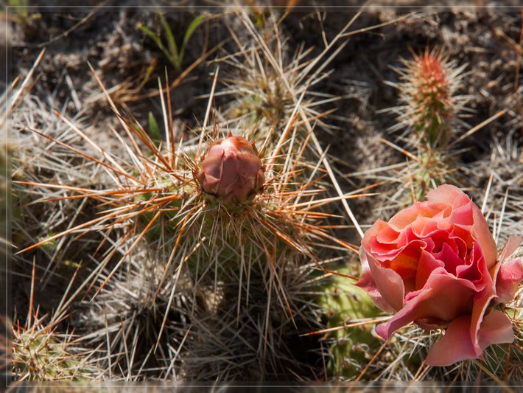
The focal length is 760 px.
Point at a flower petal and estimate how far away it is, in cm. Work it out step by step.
Pixel: (432, 303)
Opposite edges: (375, 330), (472, 284)
Apparent size = sqrt((472 - 375)^2 + (330 - 284)^2) = 107 px
Actual size: about 3.1 cm
Depth = focal length * actual size / apparent size = 760 * 3.1 / 107 = 22.0 cm
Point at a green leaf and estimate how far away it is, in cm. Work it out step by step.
Pixel: (171, 43)
Opposite edges: (162, 14), (178, 68)
Apparent size = sqrt((178 - 162)^2 + (68 - 14)^2) = 56 px
Actual size: about 2.5 cm
Depth = focal length * actual size / apparent size = 760 * 2.5 / 56 = 33.9 cm
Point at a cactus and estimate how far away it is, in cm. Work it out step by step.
Pixel: (429, 95)
Opposite edges: (429, 49), (431, 147)
Apparent size = sqrt((431 - 429)^2 + (147 - 49)^2) = 98 px
Actual size: about 4.0 cm
Depth = focal length * actual size / apparent size = 760 * 4.0 / 98 = 31.0 cm
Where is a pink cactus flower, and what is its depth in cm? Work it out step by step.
Pixel: (442, 274)
Opposite edges: (396, 214), (492, 343)
Apparent size = sqrt((492 - 396)^2 + (343 - 214)^2) = 161 px
Actual size: about 4.6 cm
Depth = focal length * actual size / apparent size = 760 * 4.6 / 161 = 21.7 cm
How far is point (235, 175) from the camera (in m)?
0.23
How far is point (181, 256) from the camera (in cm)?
27.1
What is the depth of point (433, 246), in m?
0.22
